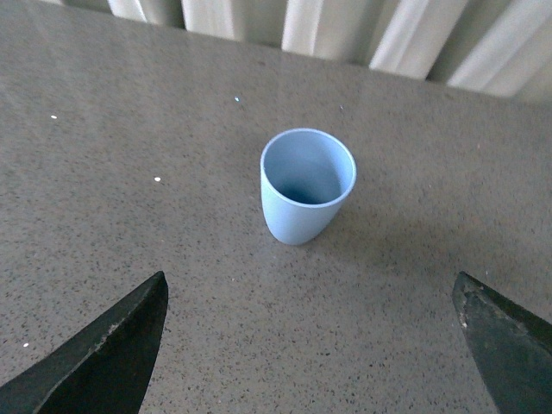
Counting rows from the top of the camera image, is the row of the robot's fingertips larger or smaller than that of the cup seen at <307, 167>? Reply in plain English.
The row number is larger for the robot's fingertips.
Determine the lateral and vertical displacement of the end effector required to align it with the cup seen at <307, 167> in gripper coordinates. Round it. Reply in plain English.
The alignment correction needed for the cup seen at <307, 167> in the gripper's frame is 2 cm to the right and 6 cm down.
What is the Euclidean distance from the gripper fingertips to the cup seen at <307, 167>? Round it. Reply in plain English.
Distance from the claw tips to the cup seen at <307, 167> is estimated at 24 cm.
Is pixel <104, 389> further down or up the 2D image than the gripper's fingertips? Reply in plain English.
Pixel <104, 389> is further down in the 2D image.
